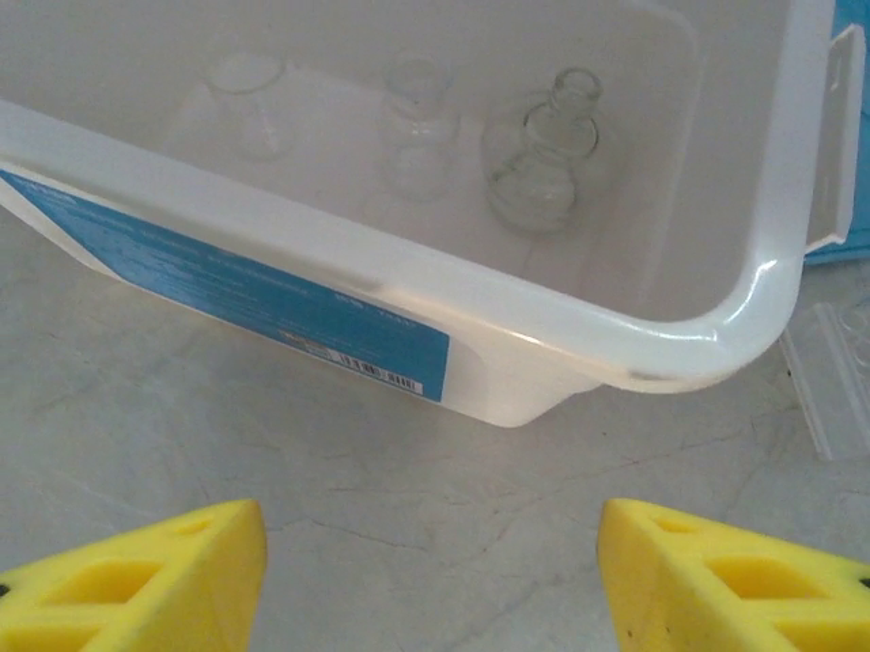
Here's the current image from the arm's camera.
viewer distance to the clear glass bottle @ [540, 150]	27.8 centimeters
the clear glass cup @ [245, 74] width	4.9 centimeters
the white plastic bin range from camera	12.7 centimeters
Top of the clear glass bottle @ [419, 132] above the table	6.4 centimeters
